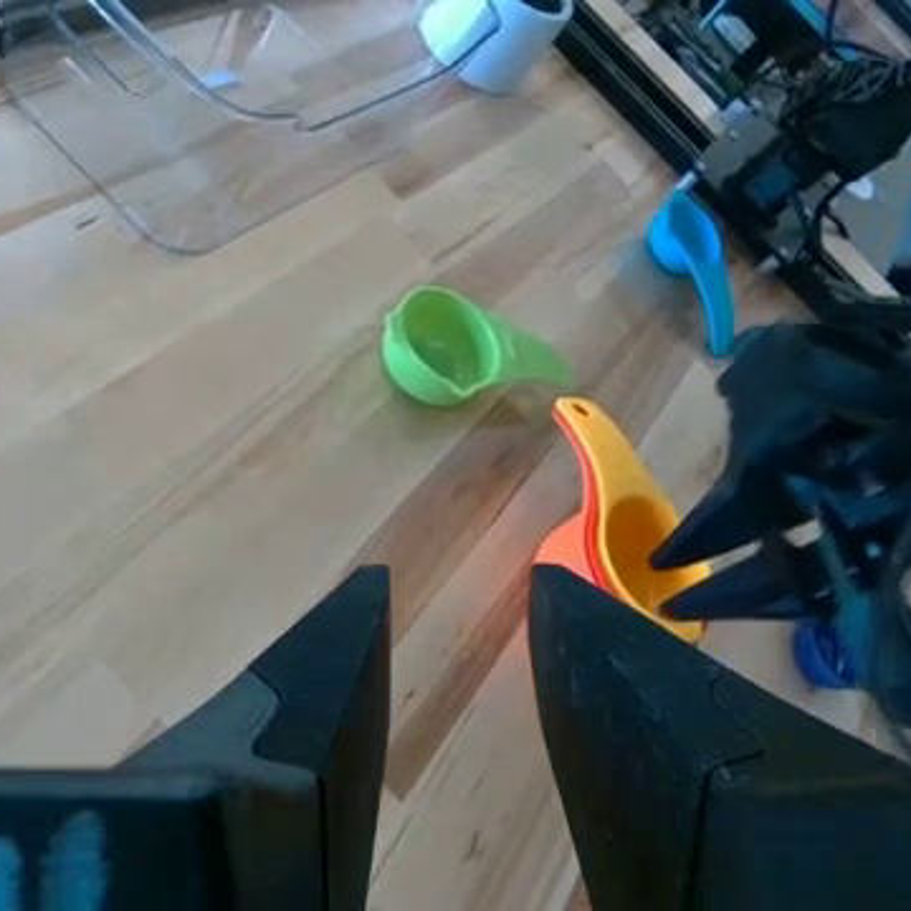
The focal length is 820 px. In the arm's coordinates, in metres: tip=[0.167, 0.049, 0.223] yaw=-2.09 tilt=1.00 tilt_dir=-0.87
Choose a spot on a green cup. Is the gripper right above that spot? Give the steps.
Green cup: at (459, 353)
Where the gripper would land: (110, 840)
Error right in the picture ≈ 0.145 m
Error up in the picture ≈ 0.264 m
Picture right, in the arm's axes = (cos(yaw), sin(yaw)) = (cos(-2.09), sin(-2.09)) = (-0.496, -0.868)
Picture up, in the arm's axes = (-sin(yaw), cos(yaw)) = (0.868, -0.496)
Move = error right · picture right + error up · picture up = 0.145 · (-0.496, -0.868) + 0.264 · (0.868, -0.496) = (0.157, -0.257) m
New position = tip + move = (0.167, 0.049) + (0.157, -0.257) = (0.324, -0.208) m
Distance to move = √(0.157² + (-0.257)²) = 0.301 m
Lined up (within 0.02 m)? 0.301 ≥ 0.02, so no
